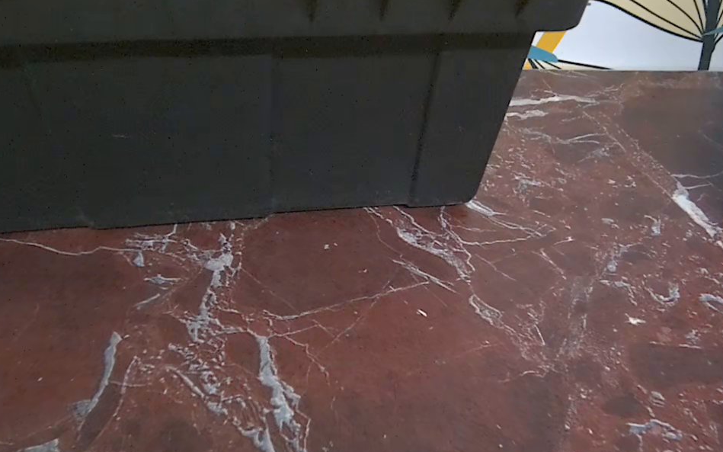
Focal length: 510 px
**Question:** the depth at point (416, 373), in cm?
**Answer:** It's 22.1 cm away.

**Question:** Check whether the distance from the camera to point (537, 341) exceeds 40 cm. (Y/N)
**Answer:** N.

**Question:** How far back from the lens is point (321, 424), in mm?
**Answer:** Depth: 199 mm.

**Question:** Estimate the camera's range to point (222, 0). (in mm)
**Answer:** Looks like 179 mm.

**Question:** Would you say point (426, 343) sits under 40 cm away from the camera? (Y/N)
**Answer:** Y.

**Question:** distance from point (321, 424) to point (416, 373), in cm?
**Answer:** It's about 4.7 cm.

